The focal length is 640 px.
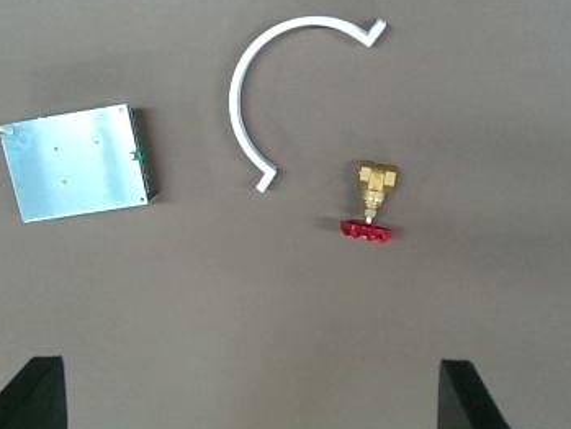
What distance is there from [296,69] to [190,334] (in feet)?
0.994

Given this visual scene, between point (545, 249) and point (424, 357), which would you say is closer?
point (545, 249)

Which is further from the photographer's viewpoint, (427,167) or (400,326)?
(400,326)

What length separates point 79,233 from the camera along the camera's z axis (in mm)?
667

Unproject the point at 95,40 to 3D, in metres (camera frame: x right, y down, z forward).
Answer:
(-0.185, -0.170, 0.607)

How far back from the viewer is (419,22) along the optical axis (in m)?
0.584

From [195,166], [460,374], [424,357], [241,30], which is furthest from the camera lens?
[424,357]

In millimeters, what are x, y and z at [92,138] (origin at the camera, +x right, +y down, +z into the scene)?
(-183, -73, 599)

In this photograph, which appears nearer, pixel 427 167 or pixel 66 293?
pixel 427 167

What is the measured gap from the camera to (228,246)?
661mm

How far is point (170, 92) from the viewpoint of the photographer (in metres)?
0.618

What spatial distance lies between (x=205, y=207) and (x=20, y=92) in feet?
0.714

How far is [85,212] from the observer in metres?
0.621

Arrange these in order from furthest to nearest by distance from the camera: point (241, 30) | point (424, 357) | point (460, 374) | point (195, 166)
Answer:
point (424, 357), point (195, 166), point (241, 30), point (460, 374)

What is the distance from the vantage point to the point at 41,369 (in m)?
0.146

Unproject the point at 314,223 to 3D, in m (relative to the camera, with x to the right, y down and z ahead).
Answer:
(0.030, 0.008, 0.648)

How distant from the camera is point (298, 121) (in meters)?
0.618

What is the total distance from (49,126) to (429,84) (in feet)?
1.197

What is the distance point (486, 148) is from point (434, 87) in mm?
80

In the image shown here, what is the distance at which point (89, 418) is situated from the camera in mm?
730

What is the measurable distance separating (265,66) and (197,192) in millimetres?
146

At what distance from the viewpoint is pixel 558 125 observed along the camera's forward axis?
60.4cm

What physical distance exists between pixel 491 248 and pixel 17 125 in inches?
18.96
